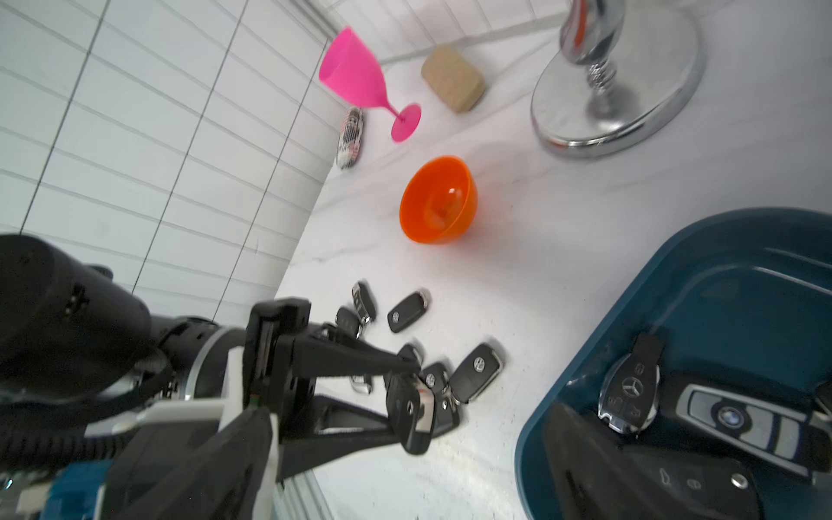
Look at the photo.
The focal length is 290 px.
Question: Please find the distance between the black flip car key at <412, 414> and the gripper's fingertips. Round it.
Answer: About 7 centimeters straight-line.

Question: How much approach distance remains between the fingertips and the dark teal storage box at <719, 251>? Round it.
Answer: Close to 13 centimeters.

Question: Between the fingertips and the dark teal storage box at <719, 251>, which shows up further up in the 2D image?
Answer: The dark teal storage box at <719, 251> is further up in the 2D image.

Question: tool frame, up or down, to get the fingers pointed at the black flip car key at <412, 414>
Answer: You'd move down.

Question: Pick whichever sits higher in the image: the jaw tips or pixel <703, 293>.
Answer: Pixel <703, 293> is higher in the image.

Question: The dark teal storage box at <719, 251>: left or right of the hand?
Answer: Right, I think.

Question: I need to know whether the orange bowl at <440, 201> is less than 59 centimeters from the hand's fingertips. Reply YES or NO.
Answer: YES

